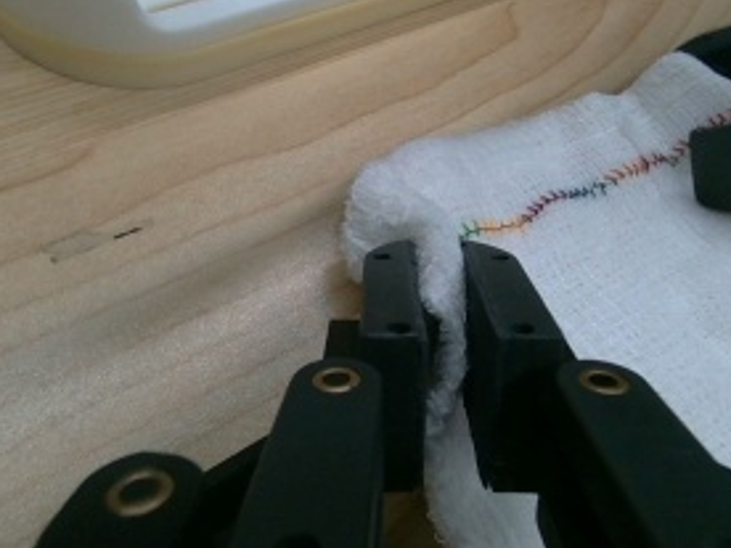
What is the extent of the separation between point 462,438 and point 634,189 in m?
0.081

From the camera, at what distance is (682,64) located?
147mm

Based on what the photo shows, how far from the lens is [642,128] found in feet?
0.488

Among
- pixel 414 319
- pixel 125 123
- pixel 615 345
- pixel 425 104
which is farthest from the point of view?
pixel 425 104

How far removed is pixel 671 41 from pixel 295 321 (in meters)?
0.170

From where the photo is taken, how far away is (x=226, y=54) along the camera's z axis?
133mm

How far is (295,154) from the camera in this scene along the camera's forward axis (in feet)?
0.427

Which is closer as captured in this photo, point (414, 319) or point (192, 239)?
point (414, 319)

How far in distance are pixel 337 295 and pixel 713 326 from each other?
74mm

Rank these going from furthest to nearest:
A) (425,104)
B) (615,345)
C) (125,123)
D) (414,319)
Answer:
(425,104) → (125,123) → (615,345) → (414,319)

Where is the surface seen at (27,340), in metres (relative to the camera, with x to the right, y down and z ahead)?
(-0.057, 0.011, 0.097)

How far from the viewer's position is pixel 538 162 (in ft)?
0.431

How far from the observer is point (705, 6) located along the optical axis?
0.210 m

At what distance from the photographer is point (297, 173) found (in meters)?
0.128

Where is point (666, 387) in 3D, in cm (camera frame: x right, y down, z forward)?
(5.3, 2.0, 10.0)

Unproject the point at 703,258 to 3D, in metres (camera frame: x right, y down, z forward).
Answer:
(0.073, -0.003, 0.122)

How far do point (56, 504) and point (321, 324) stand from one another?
51 millimetres

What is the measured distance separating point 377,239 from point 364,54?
0.242ft

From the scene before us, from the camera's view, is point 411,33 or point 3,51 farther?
point 411,33

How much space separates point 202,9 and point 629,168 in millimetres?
106

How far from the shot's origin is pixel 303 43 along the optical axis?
147 millimetres

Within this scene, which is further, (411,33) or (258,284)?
(411,33)

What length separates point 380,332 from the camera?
7.3cm
